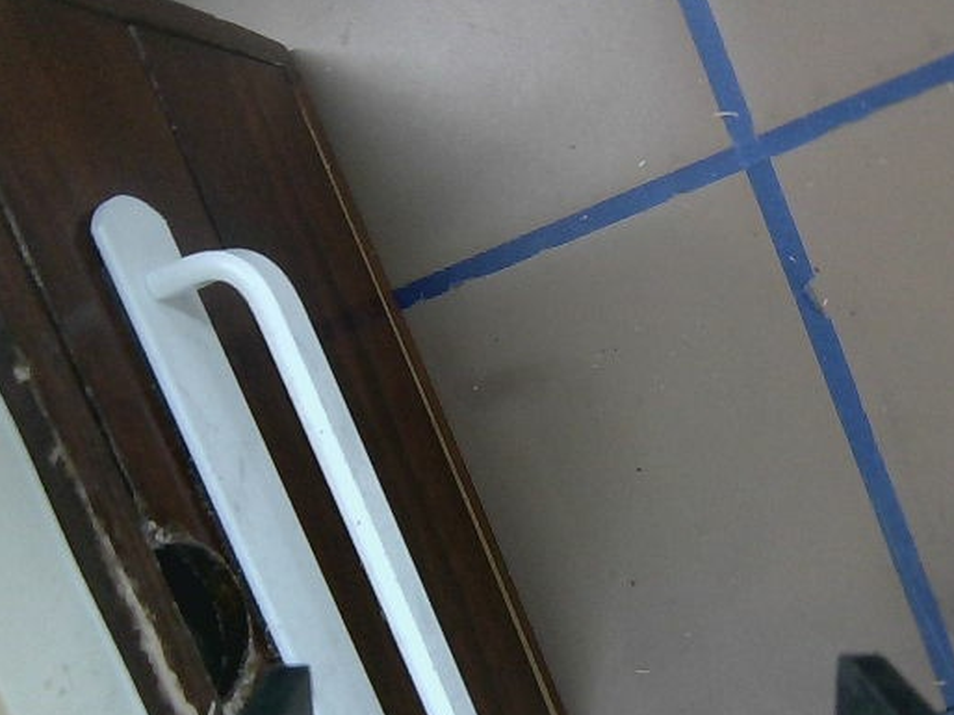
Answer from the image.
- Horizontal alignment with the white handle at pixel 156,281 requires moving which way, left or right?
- left
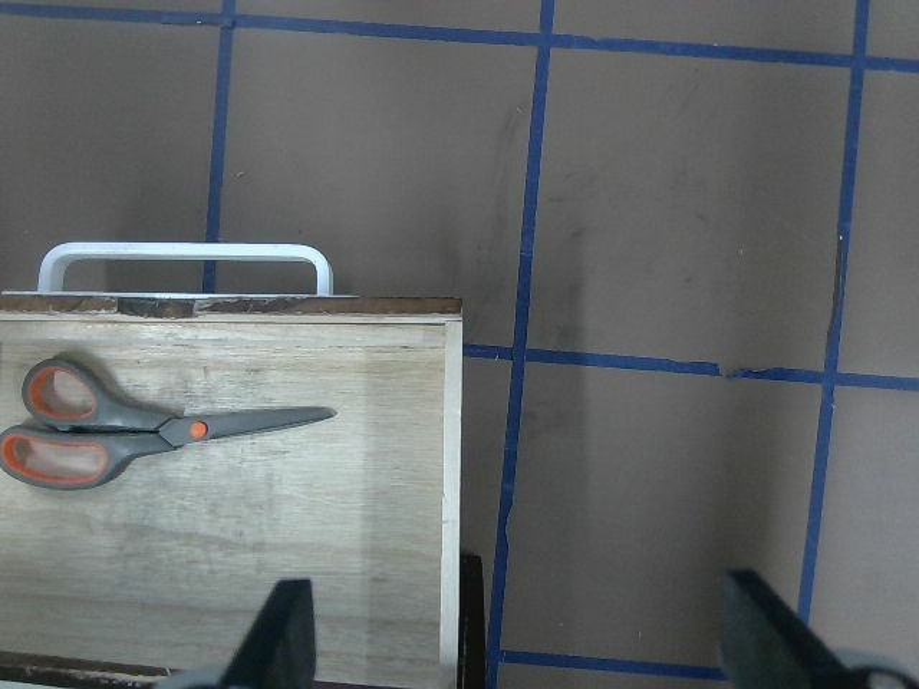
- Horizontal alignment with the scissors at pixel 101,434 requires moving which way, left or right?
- left
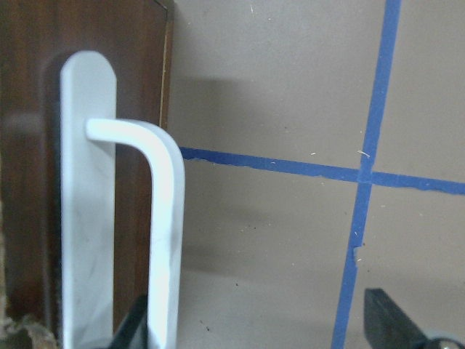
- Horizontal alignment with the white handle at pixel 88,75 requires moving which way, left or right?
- left
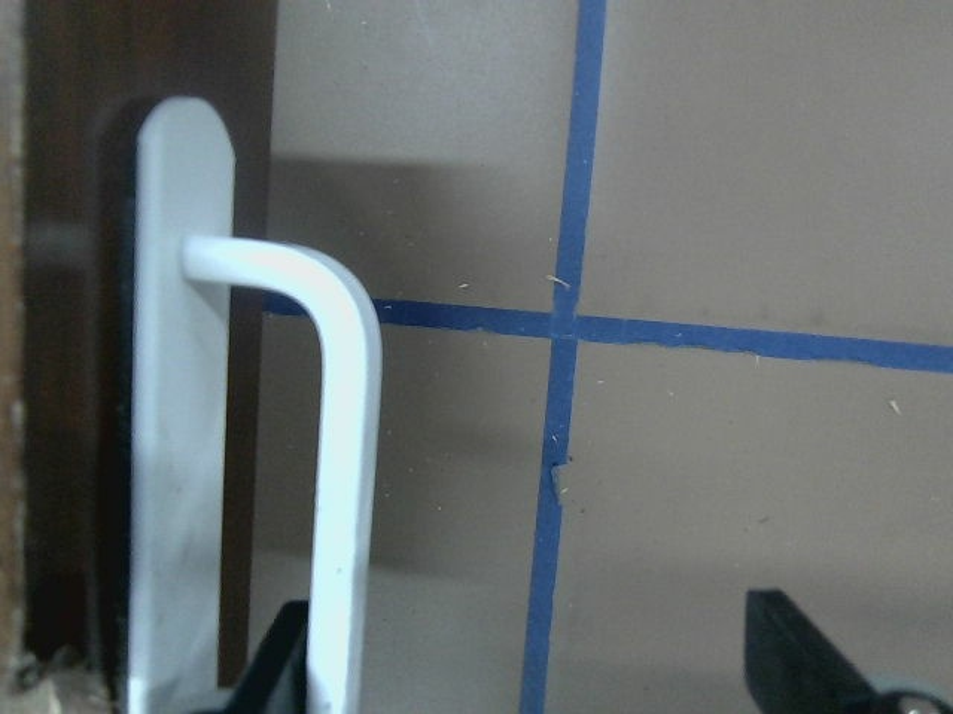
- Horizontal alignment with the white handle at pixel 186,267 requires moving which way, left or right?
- left
